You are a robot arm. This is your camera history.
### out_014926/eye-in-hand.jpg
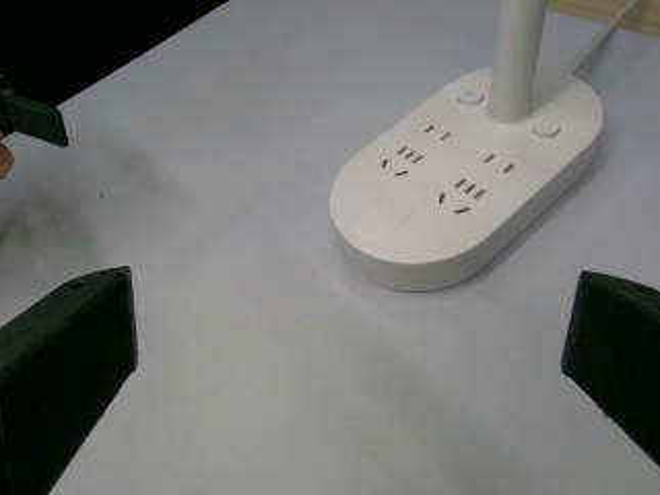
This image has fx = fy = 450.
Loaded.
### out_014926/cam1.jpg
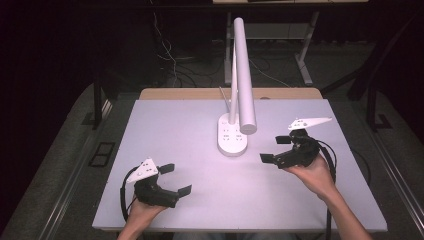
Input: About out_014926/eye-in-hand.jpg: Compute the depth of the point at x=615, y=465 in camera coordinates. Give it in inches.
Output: 7.4 inches or so.
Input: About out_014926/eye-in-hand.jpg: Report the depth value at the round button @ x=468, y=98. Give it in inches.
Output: It's 11.4 inches away.
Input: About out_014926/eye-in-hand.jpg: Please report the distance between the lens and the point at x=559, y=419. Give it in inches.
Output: I'd estimate 8.0 inches.
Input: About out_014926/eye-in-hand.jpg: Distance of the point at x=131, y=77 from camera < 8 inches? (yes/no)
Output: No.
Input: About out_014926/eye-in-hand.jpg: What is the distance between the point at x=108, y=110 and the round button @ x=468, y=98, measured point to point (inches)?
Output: roughly 13.9 inches
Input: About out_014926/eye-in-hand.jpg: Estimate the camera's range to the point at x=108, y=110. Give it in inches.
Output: Looks like 17.4 inches.
